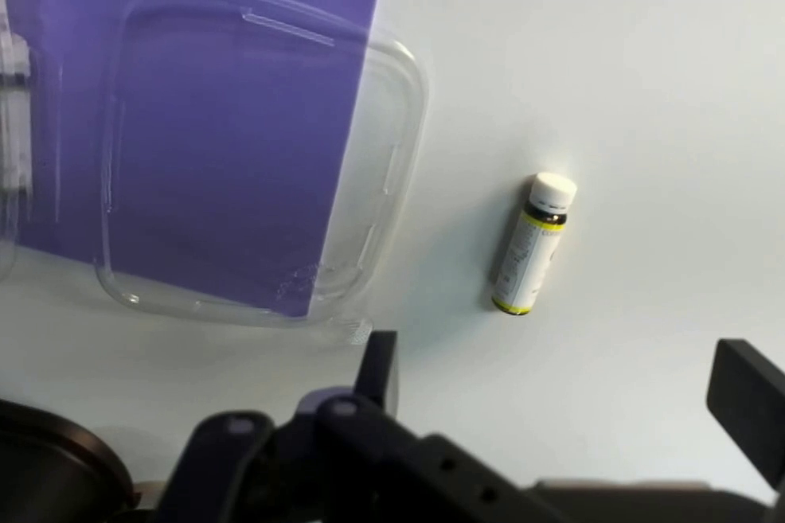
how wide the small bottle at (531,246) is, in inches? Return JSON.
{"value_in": 1.0}
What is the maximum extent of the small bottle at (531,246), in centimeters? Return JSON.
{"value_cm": 8.3}
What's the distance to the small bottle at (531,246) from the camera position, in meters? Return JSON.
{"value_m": 0.313}
